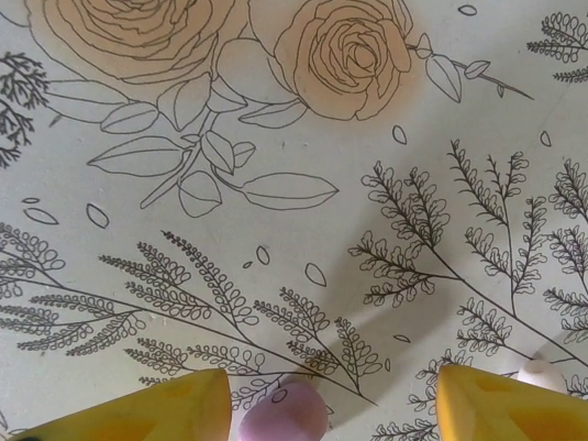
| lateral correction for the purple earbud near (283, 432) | left |
